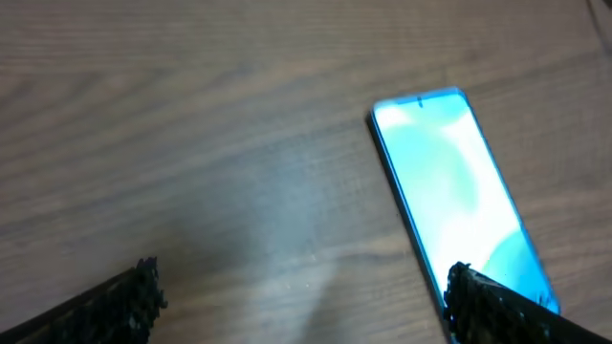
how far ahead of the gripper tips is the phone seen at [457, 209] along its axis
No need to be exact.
Around 9 centimetres forward.

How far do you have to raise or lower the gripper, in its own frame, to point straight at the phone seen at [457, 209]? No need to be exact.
Go 3 centimetres down.

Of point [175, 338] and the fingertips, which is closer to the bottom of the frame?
Point [175, 338] is closer to the bottom edge than the fingertips.

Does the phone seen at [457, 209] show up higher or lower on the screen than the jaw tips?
In the 2D image, the phone seen at [457, 209] appears higher than the jaw tips.

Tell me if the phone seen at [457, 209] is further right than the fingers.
yes

